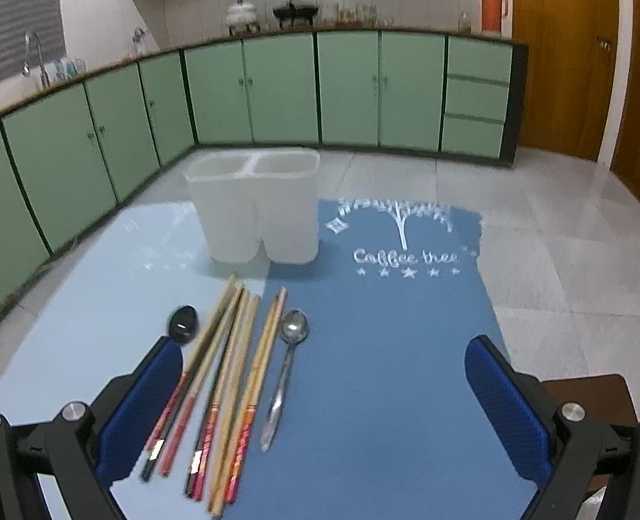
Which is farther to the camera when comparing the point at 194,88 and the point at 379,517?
the point at 194,88

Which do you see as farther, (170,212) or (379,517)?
(170,212)

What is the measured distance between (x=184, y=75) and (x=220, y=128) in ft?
1.560

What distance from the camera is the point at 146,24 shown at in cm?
200.0

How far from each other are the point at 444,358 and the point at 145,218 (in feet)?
1.666

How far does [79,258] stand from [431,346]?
1.619m

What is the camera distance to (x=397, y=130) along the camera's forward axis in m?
1.884

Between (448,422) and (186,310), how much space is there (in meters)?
0.283

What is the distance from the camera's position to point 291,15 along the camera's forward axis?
1.773 m

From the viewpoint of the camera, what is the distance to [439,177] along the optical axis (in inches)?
68.53

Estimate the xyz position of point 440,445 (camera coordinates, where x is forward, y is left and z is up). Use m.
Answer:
(0.237, -0.096, -0.152)

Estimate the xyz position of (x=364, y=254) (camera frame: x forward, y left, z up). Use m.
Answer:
(0.434, -0.057, 0.007)

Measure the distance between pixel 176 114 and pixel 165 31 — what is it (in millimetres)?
1070

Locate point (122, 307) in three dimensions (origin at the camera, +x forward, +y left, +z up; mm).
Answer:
(375, 246, -61)

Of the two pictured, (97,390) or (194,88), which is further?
(194,88)

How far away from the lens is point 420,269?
1.329 ft

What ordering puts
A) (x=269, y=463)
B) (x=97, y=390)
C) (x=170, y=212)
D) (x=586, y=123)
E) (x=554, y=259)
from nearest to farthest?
(x=269, y=463), (x=97, y=390), (x=170, y=212), (x=554, y=259), (x=586, y=123)

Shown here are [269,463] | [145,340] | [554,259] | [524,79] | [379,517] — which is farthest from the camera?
[524,79]

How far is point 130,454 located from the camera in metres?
0.067

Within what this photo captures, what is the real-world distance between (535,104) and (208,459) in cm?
270.0

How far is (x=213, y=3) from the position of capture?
204.9 cm

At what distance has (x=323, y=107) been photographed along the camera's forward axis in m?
1.918

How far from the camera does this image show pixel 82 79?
1.188 meters
